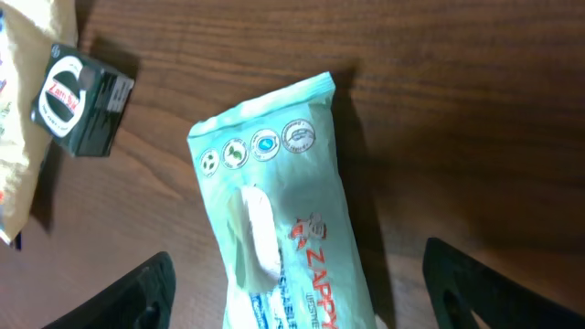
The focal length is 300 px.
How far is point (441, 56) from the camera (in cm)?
12.6
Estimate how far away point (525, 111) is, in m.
0.113
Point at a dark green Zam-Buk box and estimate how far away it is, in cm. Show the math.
Position in the image: (79, 100)
Edge pixels: (63, 147), (94, 60)
Span in the image = sqrt((94 - 63)**2 + (147 - 60)**2) = 92 px
Physical span ~ 6.3 cm
Distance from the camera = focal length * physical span / span in the image = 300 * 6.3 / 92 = 20.5 cm
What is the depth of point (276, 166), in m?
0.117
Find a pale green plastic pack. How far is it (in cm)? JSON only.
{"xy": [262, 146], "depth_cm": 12.0}
